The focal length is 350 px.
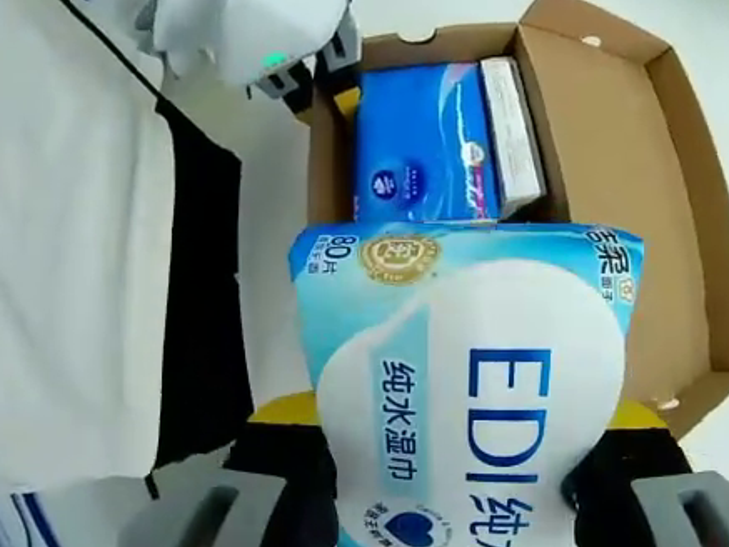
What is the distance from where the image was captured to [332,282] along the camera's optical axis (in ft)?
0.253

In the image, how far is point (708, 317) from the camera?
18.1cm

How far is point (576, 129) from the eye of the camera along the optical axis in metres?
0.181

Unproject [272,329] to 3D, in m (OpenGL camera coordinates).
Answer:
(-0.082, -0.049, -0.302)

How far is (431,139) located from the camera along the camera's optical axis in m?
0.224

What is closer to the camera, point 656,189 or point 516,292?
point 516,292

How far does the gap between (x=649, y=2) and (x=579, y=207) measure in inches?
16.62

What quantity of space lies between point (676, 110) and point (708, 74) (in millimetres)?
193

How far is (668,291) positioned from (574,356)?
20.6 centimetres

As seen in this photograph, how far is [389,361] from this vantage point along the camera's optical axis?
73 millimetres

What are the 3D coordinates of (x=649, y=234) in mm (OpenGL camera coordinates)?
(193, 24, -182)

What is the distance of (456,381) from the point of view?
0.226ft

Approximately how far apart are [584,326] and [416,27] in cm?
37.1

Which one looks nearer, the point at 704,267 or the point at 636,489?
the point at 636,489

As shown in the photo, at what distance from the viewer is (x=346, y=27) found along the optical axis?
0.596ft

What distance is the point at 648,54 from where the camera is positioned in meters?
0.190

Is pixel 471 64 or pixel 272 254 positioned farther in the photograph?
pixel 272 254

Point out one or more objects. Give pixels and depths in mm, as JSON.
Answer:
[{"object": "wipes pack", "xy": [467, 401], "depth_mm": 69}, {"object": "shoe box", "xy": [684, 184], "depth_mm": 193}, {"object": "blue tissue pack", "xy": [417, 142], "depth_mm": 226}]
